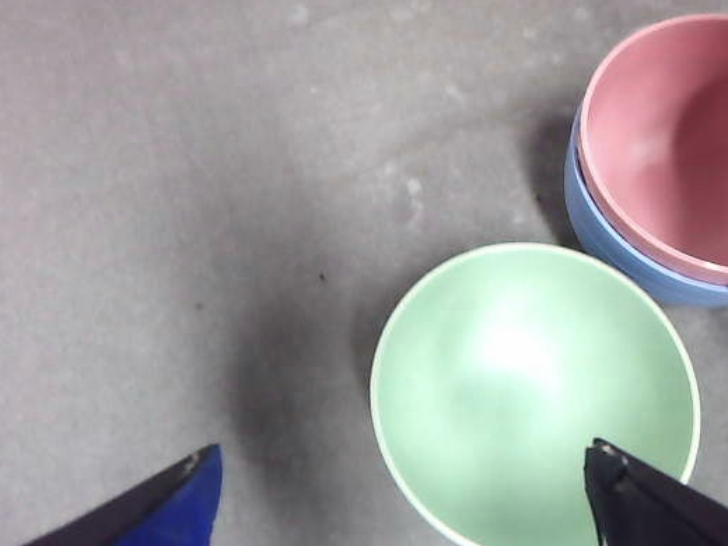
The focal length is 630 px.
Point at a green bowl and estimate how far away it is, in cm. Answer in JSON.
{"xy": [524, 353], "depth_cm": 36.7}
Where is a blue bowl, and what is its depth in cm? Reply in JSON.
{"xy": [601, 241], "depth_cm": 32.5}
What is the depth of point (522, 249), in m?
0.319
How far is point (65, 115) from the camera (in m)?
0.427
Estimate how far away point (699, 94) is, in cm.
37.7
